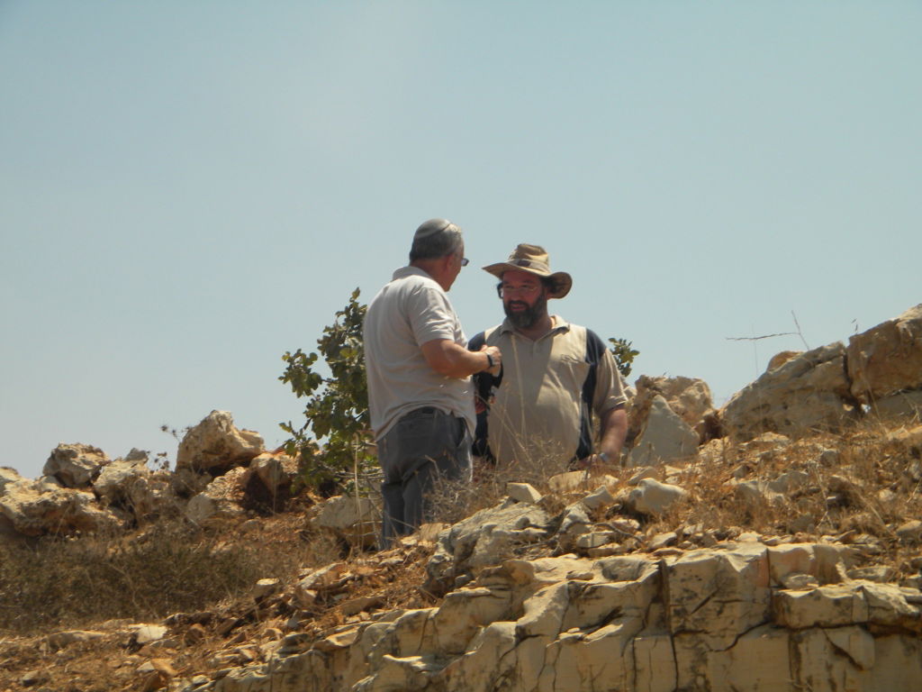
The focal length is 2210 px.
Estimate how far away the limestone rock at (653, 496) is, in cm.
730.0
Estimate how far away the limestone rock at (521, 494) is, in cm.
740.0
